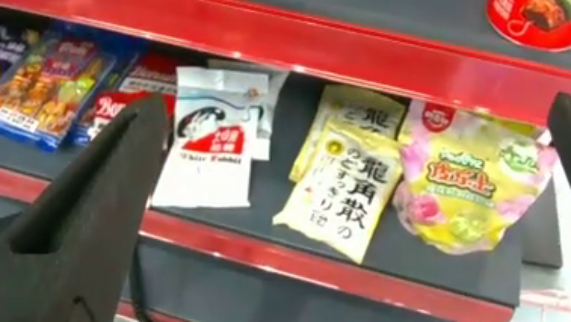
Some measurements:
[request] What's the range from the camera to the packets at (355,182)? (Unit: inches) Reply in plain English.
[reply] Approximately 27.4 in.
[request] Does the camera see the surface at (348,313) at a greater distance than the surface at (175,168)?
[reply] Yes.
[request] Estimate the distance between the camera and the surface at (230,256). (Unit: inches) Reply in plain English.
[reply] 28.0 in or so.
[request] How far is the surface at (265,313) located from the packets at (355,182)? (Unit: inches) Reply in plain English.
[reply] About 18.3 in apart.
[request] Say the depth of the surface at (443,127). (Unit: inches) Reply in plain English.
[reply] It's 22.1 in away.
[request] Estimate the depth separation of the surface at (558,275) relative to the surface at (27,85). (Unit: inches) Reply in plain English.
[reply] It's 12.3 in farther away.
